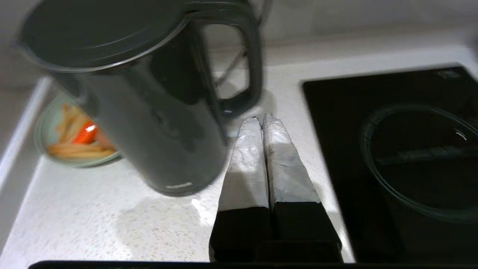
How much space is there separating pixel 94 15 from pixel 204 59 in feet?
0.30

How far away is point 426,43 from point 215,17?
0.50m

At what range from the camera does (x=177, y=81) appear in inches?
8.04

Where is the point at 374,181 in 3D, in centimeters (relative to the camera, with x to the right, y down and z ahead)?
(19.6, 6.0, 34.8)

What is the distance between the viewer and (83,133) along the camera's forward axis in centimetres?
38.7

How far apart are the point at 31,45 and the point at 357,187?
385 mm

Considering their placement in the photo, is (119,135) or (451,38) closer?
(119,135)

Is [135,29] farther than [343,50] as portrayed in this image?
No

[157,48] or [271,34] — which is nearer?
[157,48]

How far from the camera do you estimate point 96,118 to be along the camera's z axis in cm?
21.3

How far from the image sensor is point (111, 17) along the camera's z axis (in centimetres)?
18.1

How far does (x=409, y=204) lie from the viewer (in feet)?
1.08

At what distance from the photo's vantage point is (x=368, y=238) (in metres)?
0.31

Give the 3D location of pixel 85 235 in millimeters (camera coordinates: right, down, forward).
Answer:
(-207, 130, 327)

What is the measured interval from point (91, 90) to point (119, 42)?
1.65 inches

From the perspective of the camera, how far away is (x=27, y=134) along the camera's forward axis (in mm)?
416

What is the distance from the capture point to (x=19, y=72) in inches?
16.30
